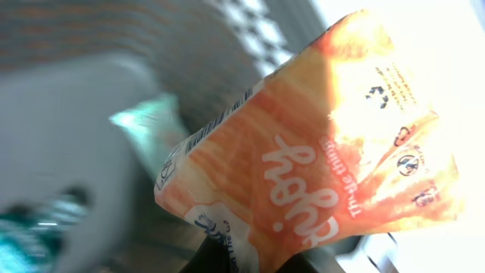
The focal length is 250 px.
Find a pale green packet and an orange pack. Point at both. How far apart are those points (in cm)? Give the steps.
Pale green packet: at (148, 121), depth ~ 32.5 cm
Orange pack: at (319, 165), depth ~ 6.2 cm
Offset across the image ~ 14.8 cm
Depth offset = 32.5 - 6.2 = 26.3 cm
Distance = sqrt(offset across the image**2 + depth offset**2) = sqrt(14.8**2 + 26.3**2) = 30.2 cm
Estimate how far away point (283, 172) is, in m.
0.064
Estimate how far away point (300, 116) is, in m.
0.063
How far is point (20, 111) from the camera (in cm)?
26.8
